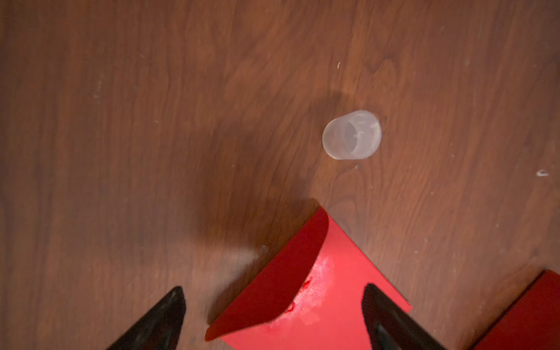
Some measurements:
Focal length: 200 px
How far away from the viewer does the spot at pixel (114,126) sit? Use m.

around 0.114 m

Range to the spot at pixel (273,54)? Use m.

around 0.123 m

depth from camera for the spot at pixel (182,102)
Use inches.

around 4.6 in

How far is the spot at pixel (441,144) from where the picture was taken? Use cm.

around 14.9 cm

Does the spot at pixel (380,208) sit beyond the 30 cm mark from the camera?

no

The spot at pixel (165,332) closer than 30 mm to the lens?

no

